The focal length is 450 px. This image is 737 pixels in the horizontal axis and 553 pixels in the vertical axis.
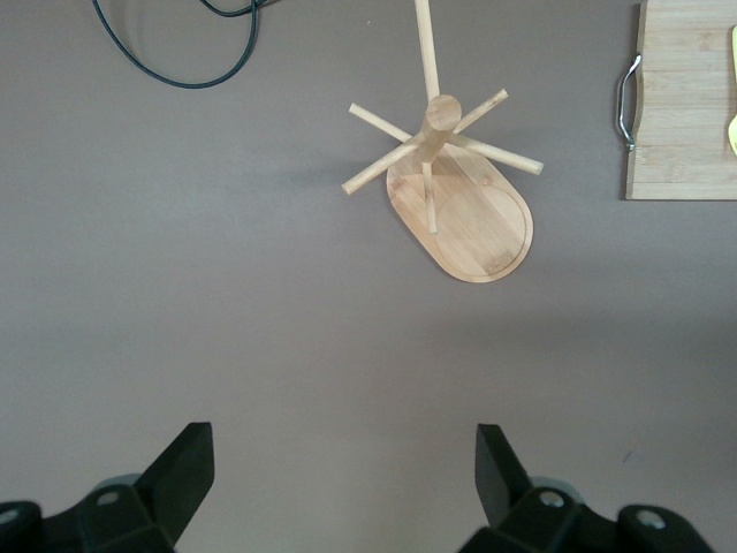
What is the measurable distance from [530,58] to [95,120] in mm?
585

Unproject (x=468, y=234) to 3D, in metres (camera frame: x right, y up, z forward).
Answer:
(0.127, 0.062, 0.590)

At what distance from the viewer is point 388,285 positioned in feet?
2.01

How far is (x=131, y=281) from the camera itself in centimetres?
63.1

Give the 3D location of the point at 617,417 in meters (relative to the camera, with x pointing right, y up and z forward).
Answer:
(0.344, -0.190, 0.620)

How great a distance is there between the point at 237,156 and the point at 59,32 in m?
0.29

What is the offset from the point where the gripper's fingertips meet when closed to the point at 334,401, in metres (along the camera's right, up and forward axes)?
(-0.044, -0.109, 0.474)

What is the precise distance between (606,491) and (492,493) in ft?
2.08

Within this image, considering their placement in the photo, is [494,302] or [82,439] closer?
[494,302]

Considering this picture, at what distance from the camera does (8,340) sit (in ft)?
2.14

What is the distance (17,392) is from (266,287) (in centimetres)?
41.6

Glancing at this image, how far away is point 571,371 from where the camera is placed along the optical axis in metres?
0.61

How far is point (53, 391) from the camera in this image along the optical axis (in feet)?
2.16

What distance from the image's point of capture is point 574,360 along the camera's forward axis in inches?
24.12

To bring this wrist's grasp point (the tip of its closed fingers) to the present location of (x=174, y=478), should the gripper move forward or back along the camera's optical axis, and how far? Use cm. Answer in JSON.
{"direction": "back", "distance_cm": 4.2}

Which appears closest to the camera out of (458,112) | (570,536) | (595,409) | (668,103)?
(570,536)

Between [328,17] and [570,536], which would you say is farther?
[328,17]

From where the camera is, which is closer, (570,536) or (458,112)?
(570,536)

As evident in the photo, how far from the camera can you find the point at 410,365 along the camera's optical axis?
0.63 meters

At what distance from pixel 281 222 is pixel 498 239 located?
0.29m

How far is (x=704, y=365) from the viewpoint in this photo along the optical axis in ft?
1.98

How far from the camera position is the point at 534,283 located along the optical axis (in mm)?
602

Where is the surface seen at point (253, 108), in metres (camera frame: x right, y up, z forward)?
(-0.157, 0.230, 0.592)

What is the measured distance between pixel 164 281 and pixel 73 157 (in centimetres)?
21.0

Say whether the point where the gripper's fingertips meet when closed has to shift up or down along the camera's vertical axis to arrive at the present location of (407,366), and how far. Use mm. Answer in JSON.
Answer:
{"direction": "down", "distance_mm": 57}

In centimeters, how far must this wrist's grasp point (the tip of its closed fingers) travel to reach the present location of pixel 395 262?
45.5

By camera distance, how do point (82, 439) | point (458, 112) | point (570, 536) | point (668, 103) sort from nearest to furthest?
1. point (570, 536)
2. point (458, 112)
3. point (668, 103)
4. point (82, 439)
